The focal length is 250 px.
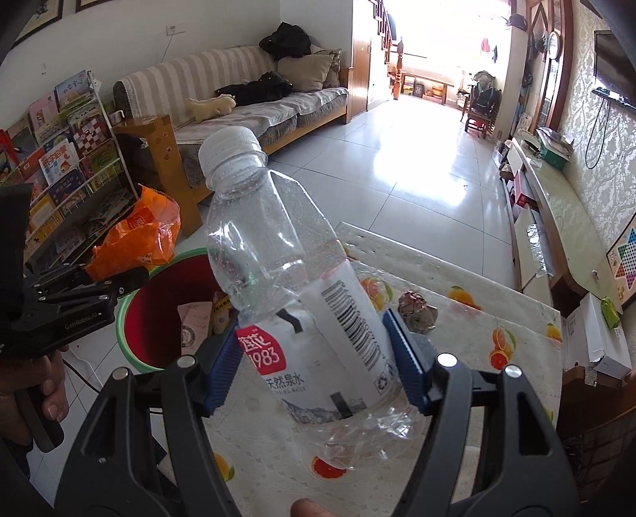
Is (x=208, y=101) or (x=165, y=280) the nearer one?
(x=165, y=280)

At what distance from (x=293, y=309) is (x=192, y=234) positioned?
118.7 cm

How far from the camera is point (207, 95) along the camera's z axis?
130.0cm

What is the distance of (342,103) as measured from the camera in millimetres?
1860

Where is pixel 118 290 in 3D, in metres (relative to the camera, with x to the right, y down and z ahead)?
(-0.153, 0.032, 0.142)

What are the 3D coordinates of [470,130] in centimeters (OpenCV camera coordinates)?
(204.5, -157.6, 248.4)

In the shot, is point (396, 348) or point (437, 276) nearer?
point (396, 348)

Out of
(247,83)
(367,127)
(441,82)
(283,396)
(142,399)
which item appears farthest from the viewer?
(441,82)

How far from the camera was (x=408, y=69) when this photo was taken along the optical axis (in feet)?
11.14

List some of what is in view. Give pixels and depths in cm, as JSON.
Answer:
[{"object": "tablecloth", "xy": [489, 318], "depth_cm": 32.6}, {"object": "bottle", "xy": [294, 290], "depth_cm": 8.4}]

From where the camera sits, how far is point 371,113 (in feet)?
8.24

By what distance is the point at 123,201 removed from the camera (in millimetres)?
1122

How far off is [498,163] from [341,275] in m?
2.50

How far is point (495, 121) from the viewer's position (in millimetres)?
2101

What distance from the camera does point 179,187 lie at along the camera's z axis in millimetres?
935

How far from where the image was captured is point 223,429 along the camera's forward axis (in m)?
0.23

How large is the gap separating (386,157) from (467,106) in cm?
200.0

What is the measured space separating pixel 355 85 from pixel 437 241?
6.169ft
